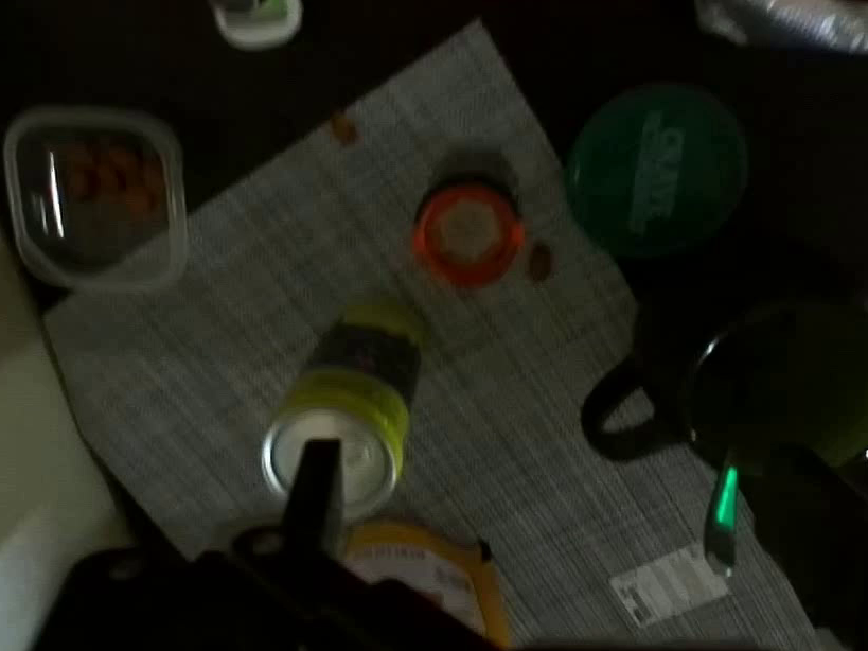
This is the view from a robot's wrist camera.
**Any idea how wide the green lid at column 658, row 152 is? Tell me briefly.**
Edge to edge, the green lid at column 658, row 152 spans 0.086 metres.

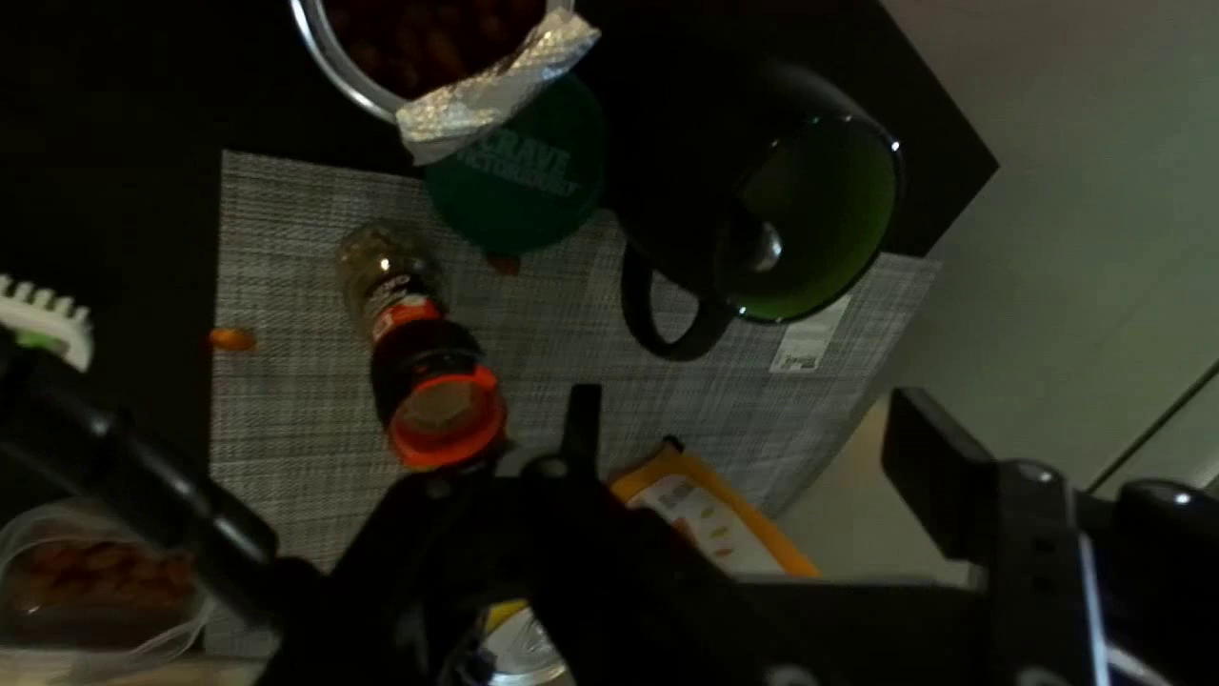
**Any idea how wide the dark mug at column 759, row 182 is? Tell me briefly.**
Edge to edge, the dark mug at column 759, row 182 spans 0.114 metres.

